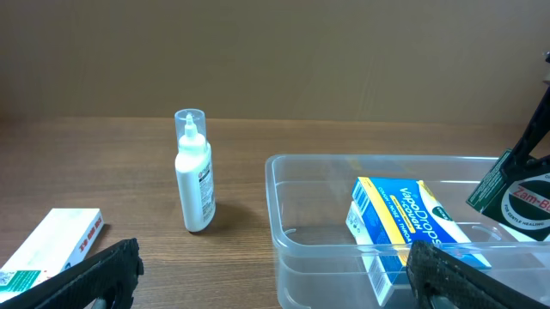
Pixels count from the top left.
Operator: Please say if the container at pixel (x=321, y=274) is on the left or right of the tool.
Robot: right
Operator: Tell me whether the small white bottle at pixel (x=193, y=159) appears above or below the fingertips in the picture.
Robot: above
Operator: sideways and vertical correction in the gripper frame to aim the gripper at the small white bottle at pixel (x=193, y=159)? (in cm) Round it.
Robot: 8 centimeters to the left; 6 centimeters down
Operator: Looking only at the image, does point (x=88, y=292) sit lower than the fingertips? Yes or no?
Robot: yes
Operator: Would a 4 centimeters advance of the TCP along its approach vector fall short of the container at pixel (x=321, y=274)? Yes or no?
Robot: yes
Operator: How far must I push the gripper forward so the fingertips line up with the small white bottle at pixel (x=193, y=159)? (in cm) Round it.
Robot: roughly 18 centimeters
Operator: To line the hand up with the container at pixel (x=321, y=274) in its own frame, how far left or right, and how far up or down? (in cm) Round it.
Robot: 4 centimeters to the right; 10 centimeters down
